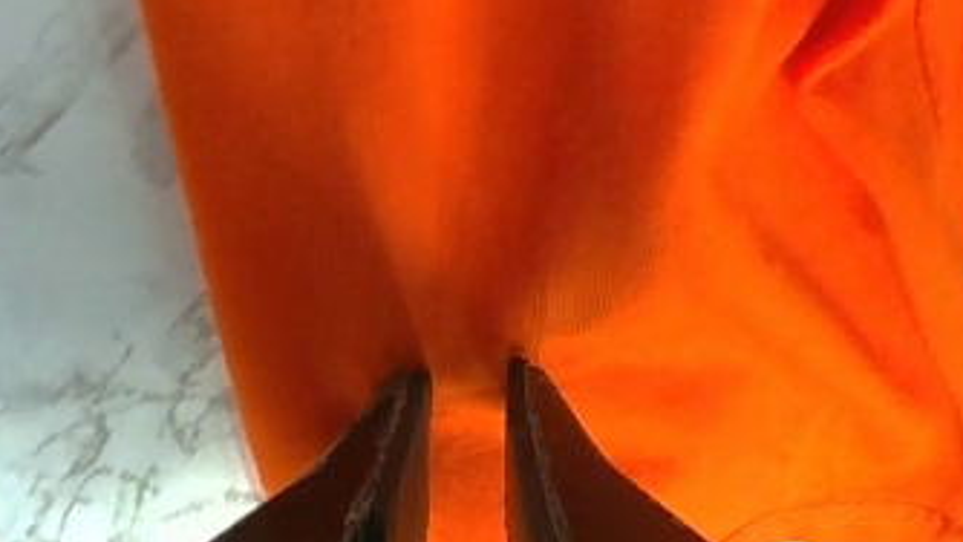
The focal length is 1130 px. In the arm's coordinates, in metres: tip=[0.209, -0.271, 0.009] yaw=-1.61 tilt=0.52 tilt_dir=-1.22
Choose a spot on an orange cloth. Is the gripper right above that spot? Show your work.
Orange cloth: at (459, 508)
Spot straight below the gripper: (456, 393)
Offset right in the picture ≈ -0.002 m
Offset up in the picture ≈ -0.017 m
Picture right, in the arm's axes = (cos(yaw), sin(yaw)) = (cos(-1.61), sin(-1.61)) = (-0.039, -0.999)
Picture up, in the arm's axes = (-sin(yaw), cos(yaw)) = (0.999, -0.039)
Move = offset right × picture right + offset up × picture up = -0.002 × (-0.039, -0.999) + (-0.017) × (0.999, -0.039) = (-0.017, 0.003) m
Target = tip + move = (0.209, -0.271) + (-0.017, 0.003) = (0.192, -0.268) m
Length of the move = √((-0.017)² + 0.003²) = 0.017 m
Lined up (within 0.02 m)? 0.017 < 0.02, so yes
